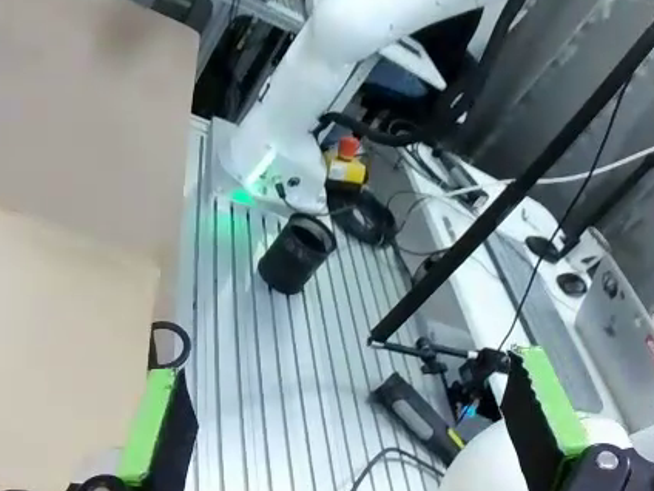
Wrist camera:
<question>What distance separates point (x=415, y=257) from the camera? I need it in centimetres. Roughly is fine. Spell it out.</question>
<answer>one hundred ten centimetres</answer>
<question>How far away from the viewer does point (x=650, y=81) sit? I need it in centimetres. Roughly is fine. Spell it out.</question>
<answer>two hundred thirty-six centimetres</answer>
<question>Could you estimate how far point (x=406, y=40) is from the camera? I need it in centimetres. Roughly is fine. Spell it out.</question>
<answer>two hundred thirty-eight centimetres</answer>
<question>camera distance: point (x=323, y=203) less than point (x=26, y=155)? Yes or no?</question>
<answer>no</answer>
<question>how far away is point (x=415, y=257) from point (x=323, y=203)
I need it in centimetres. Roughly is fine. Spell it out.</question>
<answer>twenty-two centimetres</answer>
